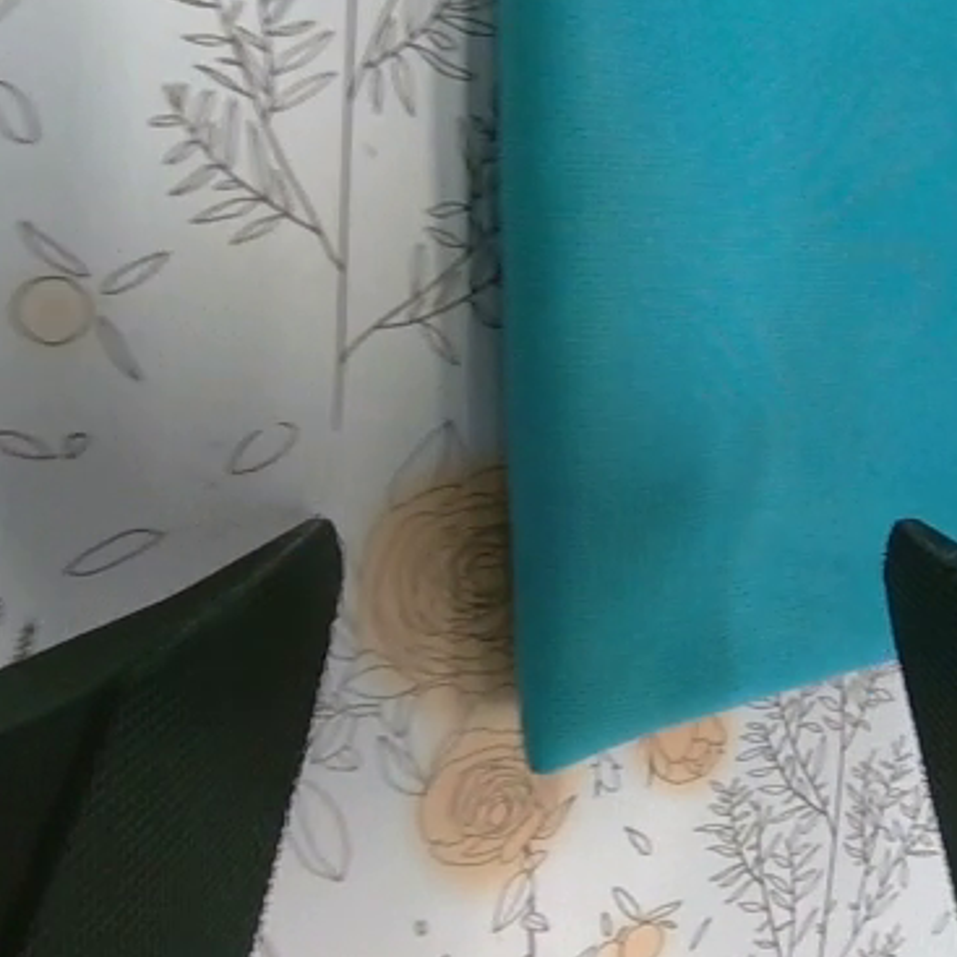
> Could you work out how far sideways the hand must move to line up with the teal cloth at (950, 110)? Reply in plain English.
6.0 cm to the right to line up with the teal cloth at (950, 110).
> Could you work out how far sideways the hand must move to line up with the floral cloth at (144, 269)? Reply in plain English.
6.3 cm to the left to line up with the floral cloth at (144, 269).
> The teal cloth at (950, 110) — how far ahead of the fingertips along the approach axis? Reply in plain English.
Still 7.8 cm.
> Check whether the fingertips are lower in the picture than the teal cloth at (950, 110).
Yes.
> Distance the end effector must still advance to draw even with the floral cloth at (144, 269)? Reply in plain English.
Roughly 2.3 cm.
